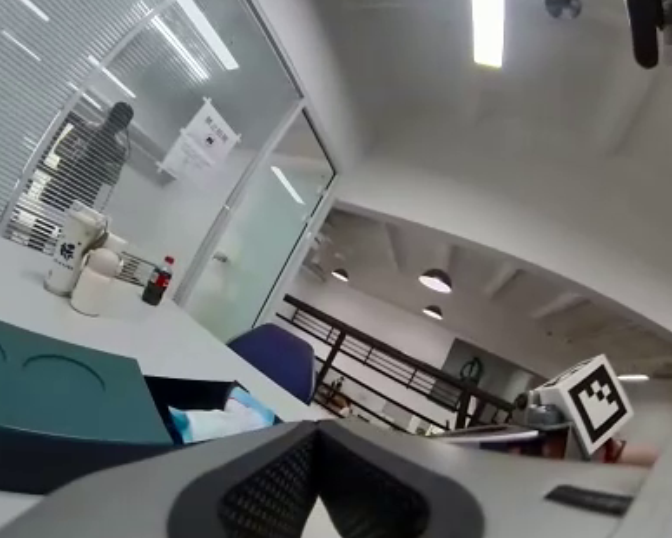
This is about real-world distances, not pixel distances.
As the crow flies, pixel (471, 318) to pixel (368, 124) is 3.47 metres.
The estimated distance from pixel (207, 58) to pixel (287, 351) is 1.60 metres.
The vector from pixel (365, 316) to pixel (400, 131) has a length of 3.09 metres.
In camera coordinates, pixel (400, 131) has a depth of 3.03 metres.
The distance between the lens and pixel (207, 58) is 1.12 metres.
Pixel (365, 316) lies at roughly 4.75 metres from the camera.
Of pixel (287, 351) and pixel (506, 389), the one in front from the camera's view is pixel (287, 351).
By my estimate, pixel (368, 124) is 2.93 metres from the camera.
